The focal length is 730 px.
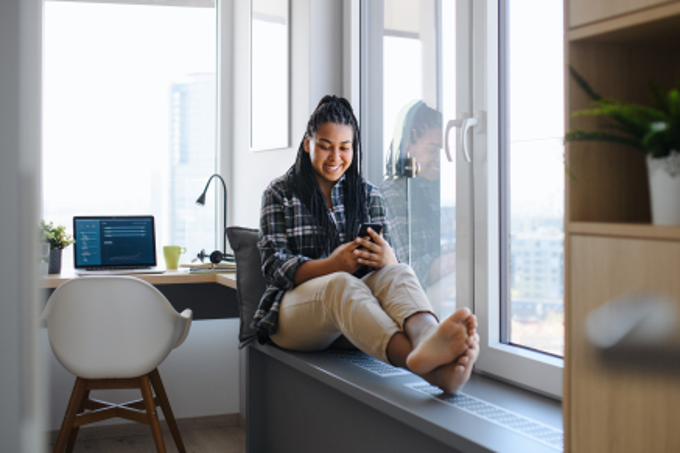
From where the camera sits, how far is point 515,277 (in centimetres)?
196

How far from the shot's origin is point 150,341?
2.61 meters

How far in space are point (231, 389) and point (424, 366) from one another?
1.95 m

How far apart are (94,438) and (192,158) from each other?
4.77 feet

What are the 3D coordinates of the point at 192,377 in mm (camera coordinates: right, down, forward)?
(-669, 684, 3380)

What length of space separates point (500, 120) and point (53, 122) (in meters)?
2.50

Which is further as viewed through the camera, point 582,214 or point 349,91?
point 349,91

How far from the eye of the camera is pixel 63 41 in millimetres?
3645

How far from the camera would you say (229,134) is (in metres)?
3.88

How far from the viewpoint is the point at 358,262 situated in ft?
7.03

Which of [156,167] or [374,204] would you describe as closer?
[374,204]

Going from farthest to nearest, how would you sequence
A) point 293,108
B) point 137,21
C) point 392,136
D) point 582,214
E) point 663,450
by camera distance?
point 137,21, point 293,108, point 392,136, point 582,214, point 663,450

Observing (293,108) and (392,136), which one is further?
(293,108)

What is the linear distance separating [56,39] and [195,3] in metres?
0.71

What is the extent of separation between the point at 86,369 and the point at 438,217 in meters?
1.33

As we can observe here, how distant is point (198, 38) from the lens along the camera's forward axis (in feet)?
12.7

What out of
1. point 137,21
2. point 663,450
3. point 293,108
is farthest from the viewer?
point 137,21

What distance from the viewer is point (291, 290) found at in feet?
7.47

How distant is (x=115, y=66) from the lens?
12.3 ft

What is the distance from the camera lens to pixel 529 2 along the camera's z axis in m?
1.86

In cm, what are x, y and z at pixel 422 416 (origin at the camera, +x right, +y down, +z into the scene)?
(17, 40, 155)

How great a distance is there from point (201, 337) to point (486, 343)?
172 cm

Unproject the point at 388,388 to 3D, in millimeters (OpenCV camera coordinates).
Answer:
(119, 396, 1802)
